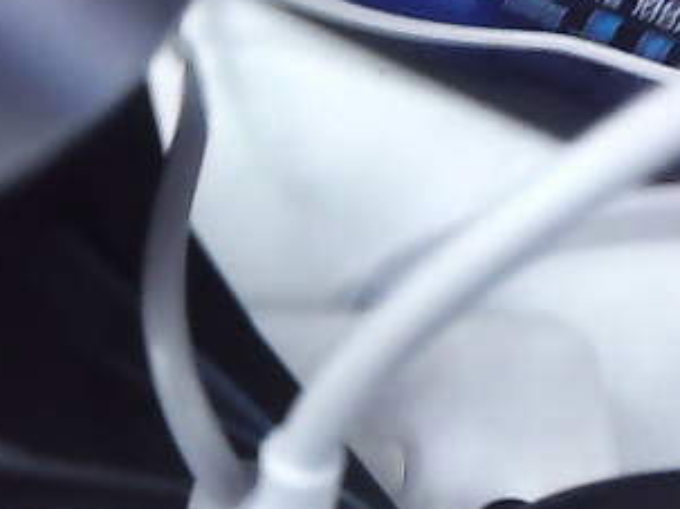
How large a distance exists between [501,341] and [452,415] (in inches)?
0.84

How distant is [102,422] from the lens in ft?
0.46

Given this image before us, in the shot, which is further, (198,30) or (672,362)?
(198,30)

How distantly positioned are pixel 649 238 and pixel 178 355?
0.15 meters

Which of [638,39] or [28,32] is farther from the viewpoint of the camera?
[638,39]

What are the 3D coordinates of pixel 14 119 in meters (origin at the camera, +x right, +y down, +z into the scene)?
(-0.021, -0.009, 0.065)

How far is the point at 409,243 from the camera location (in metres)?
0.26

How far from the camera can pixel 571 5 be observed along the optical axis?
0.29m

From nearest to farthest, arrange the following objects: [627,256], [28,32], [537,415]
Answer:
[28,32], [537,415], [627,256]

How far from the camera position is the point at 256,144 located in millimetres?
282

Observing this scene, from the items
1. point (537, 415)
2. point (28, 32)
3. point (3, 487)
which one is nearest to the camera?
point (28, 32)

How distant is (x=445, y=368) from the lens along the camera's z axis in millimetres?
215

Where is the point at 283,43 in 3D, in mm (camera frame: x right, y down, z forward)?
(-17, -62, 304)

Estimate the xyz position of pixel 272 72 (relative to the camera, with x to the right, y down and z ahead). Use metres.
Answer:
(-0.020, -0.053, 0.297)

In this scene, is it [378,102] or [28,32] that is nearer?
[28,32]

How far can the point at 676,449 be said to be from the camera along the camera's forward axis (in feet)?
0.71

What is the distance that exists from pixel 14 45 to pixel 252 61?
24.4cm

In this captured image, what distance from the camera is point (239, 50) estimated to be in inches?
12.00

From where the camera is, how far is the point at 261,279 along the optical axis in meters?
0.25

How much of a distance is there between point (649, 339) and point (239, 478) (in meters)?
0.12

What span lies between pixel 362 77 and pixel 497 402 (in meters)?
0.12

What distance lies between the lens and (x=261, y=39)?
30.5 cm

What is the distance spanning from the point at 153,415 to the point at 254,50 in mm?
178
